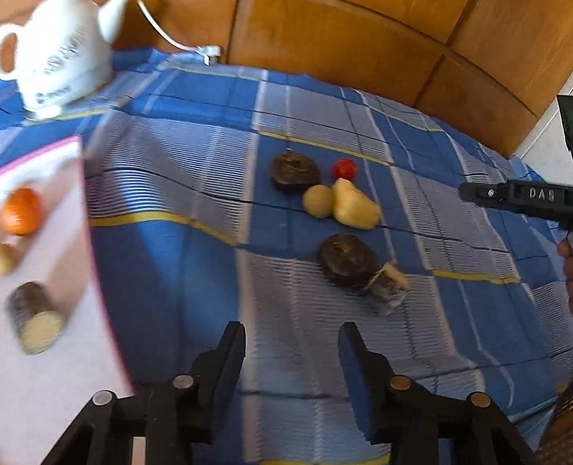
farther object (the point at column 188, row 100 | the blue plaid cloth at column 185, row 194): point at column 188, row 100
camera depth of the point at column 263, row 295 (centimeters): 17.4
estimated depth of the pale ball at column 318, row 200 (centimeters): 23.2
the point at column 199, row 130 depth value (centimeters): 27.6
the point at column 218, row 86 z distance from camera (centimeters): 34.9
